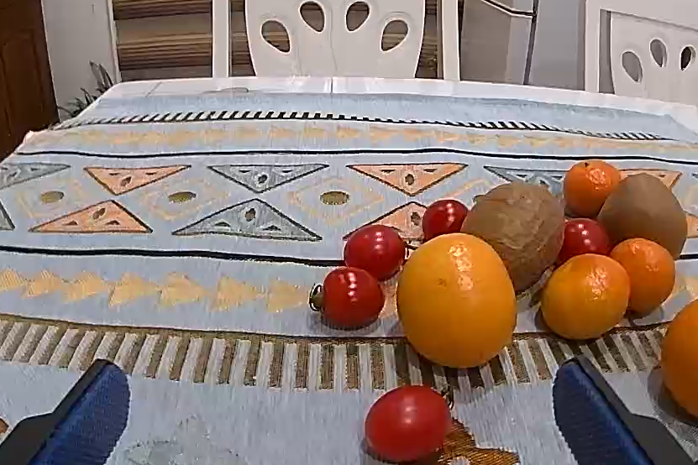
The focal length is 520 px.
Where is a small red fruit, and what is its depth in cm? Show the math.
Location: (348, 296)
Edges: (326, 276), (373, 320)
Apparent size = sqrt((373 - 326)^2 + (320 - 276)^2) = 64 px
True size ≈ 2.8 cm
Depth = focal length * true size / apparent size = 520 * 2.8 / 64 = 22.8 cm
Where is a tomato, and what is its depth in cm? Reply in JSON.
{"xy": [409, 421], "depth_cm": 16.2}
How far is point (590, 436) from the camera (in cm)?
8.9
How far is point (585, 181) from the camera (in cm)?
31.2
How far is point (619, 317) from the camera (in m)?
0.209
